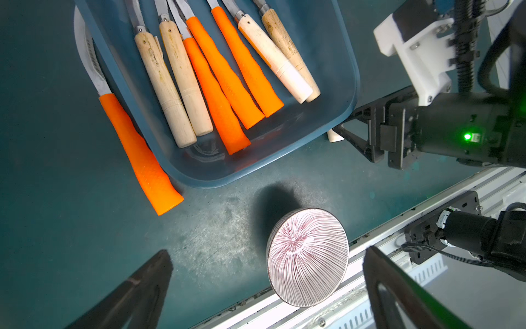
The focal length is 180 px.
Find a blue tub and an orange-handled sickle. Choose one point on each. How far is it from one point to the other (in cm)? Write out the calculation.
Blue tub: at (201, 165), depth ≈ 23.0 cm
Orange-handled sickle: at (233, 136), depth ≈ 23.6 cm
Difference in the image plane ≈ 5.1 cm
Depth difference = 23.6 - 23.0 = 0.6 cm
Straight-line distance = √(difference in the image plane² + depth difference²) = √(5.1² + 0.6²) = 5.1 cm
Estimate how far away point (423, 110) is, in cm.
17.9
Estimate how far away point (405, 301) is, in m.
0.063
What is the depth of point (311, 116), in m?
0.264
